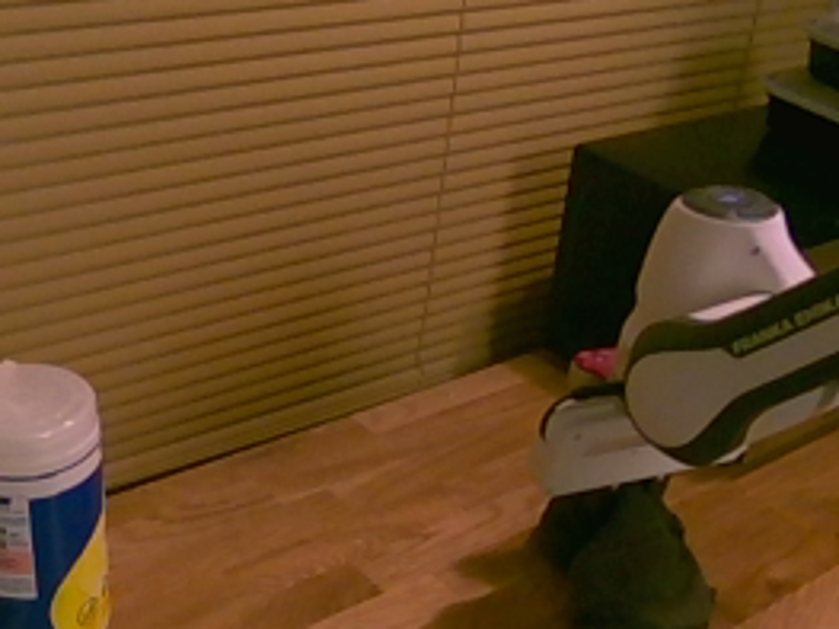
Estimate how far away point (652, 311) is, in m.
0.917
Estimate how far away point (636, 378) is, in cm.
83.3
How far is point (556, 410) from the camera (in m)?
0.964
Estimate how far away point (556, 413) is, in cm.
96.3
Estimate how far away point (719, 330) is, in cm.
78.4
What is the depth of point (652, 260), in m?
0.907
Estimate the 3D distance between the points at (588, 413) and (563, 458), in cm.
3.9
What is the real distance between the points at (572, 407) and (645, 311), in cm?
9.1
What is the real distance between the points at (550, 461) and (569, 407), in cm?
4.7
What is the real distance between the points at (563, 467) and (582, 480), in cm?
2.9
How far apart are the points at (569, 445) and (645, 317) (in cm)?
11.3
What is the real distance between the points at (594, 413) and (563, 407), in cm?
2.8
